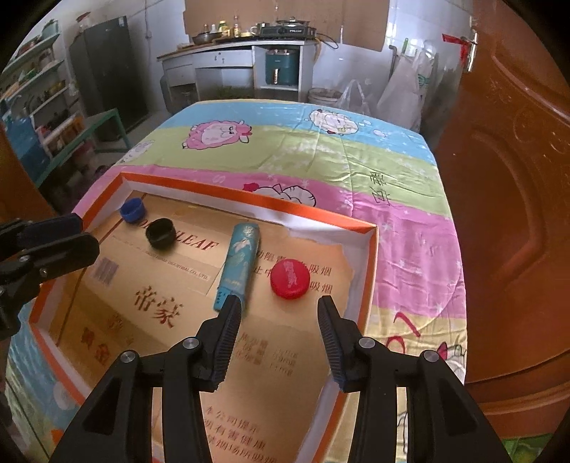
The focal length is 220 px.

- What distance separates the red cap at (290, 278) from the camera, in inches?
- 6.2in
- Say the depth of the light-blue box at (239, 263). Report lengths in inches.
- 6.4in
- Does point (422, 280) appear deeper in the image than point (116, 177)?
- No
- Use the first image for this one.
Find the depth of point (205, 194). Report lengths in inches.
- 7.9in
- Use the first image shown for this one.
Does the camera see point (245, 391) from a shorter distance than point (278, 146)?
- Yes
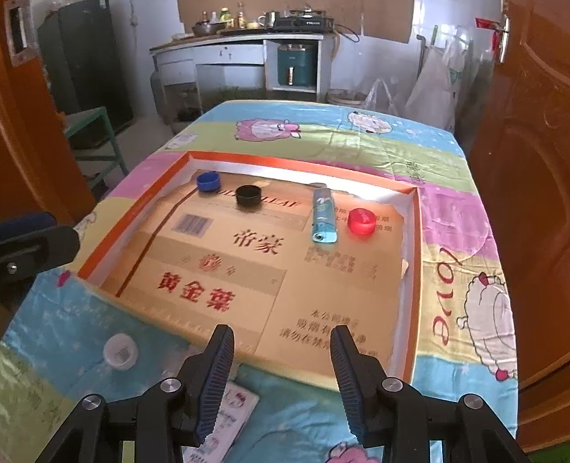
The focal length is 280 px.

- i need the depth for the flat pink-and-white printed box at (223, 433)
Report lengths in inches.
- 5.6in
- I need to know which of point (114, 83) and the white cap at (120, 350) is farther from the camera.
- Point (114, 83)
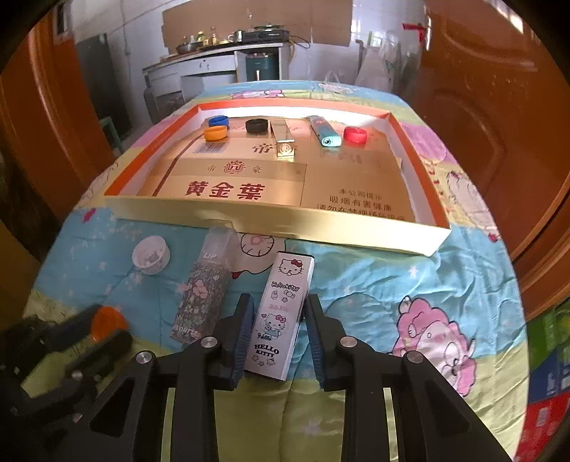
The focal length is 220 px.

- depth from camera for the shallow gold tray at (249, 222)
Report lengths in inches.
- 6.0in
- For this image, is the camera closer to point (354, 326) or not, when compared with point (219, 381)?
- No
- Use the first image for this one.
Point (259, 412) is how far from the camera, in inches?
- 4.6in
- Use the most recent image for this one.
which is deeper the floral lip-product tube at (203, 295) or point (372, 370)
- The floral lip-product tube at (203, 295)
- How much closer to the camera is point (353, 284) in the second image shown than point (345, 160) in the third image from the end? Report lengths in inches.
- 1.5in
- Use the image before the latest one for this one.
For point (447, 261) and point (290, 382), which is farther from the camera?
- Point (447, 261)
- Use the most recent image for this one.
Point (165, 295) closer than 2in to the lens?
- No
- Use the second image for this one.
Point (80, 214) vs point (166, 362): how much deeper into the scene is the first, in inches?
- 5.2in
